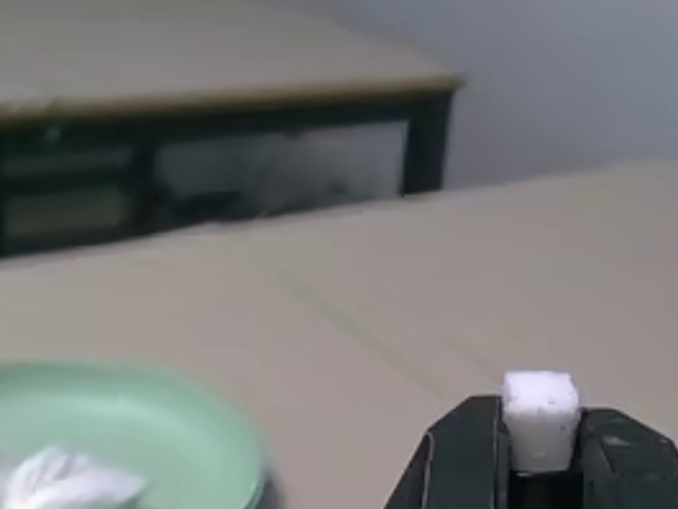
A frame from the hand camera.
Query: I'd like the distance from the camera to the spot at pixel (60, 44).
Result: The camera is 4.7 feet from the spot at pixel (60, 44).
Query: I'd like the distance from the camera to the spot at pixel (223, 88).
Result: The camera is 4.2 feet from the spot at pixel (223, 88).
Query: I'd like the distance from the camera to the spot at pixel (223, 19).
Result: The camera is 5.7 feet from the spot at pixel (223, 19).
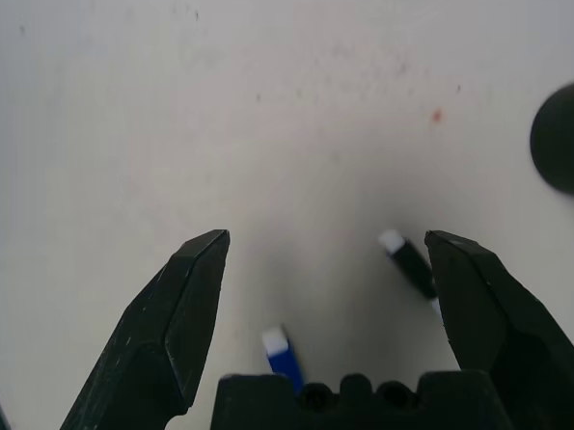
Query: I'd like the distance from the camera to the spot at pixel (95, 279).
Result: The camera is 0.6 feet from the spot at pixel (95, 279).
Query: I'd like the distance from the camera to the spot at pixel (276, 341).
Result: The camera is 0.6 feet from the spot at pixel (276, 341).
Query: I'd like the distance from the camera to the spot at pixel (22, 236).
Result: The camera is 0.6 feet from the spot at pixel (22, 236).
